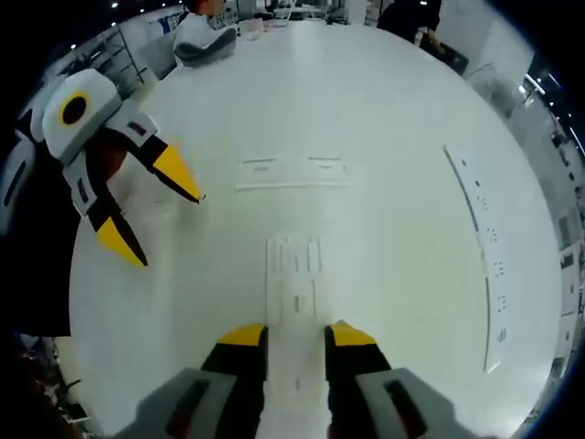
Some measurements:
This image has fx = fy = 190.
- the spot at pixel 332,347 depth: 8 cm
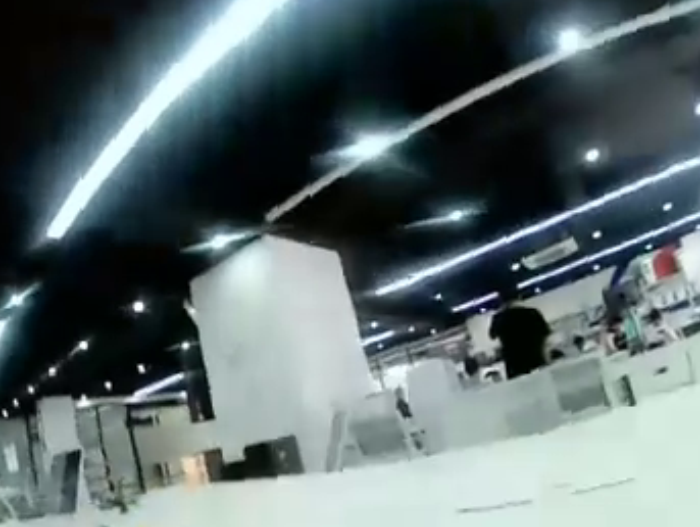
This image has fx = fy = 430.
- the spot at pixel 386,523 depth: 59 cm
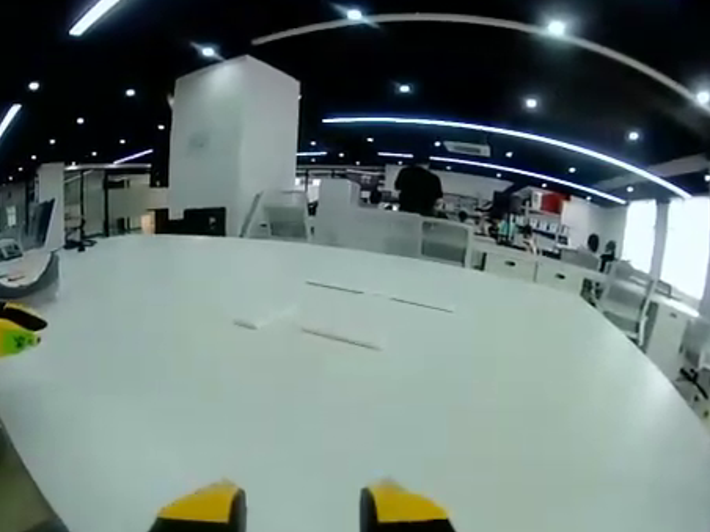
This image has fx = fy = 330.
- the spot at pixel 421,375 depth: 33 cm
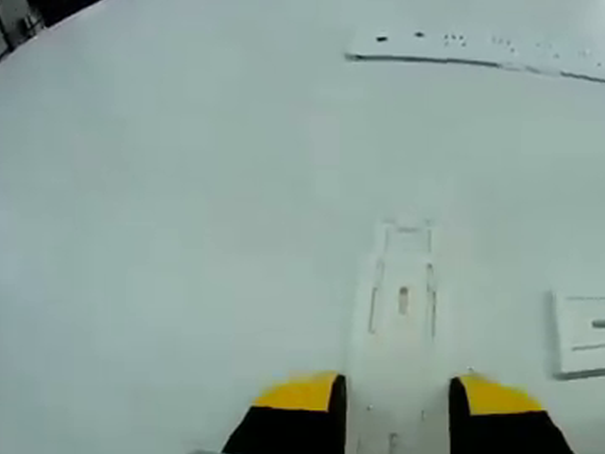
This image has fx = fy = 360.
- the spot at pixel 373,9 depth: 32 cm
